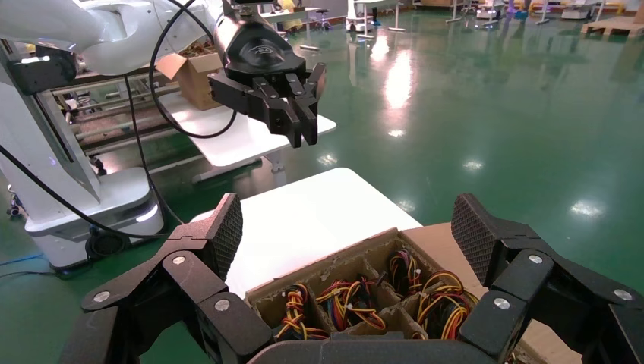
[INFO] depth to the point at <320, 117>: 1.61 metres
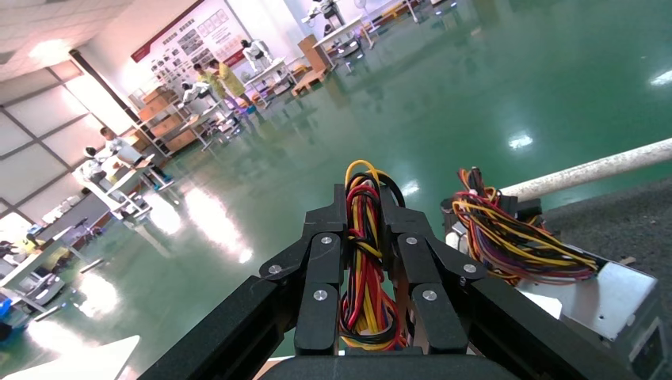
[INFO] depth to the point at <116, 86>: 7.96 metres
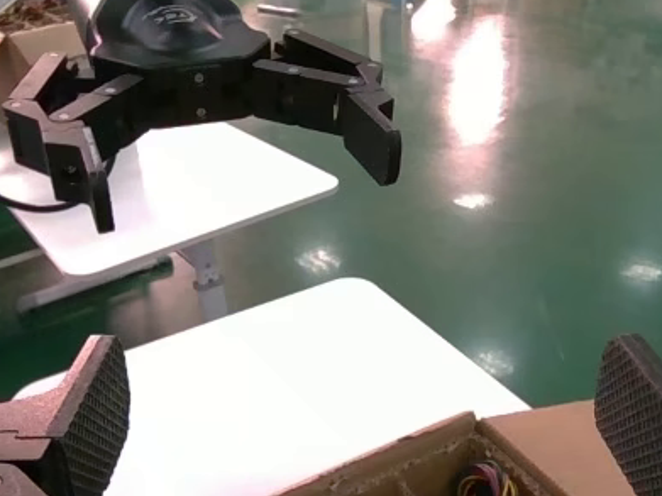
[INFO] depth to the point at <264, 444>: 0.87 metres
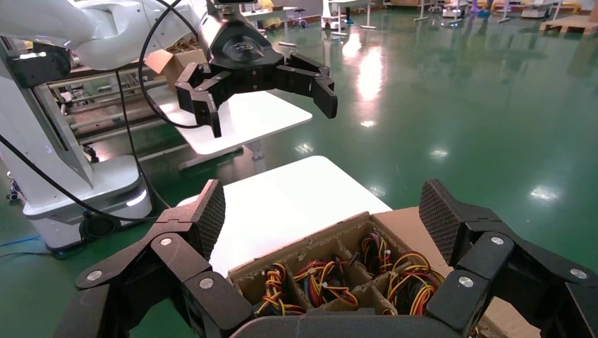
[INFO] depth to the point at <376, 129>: 2.66 metres
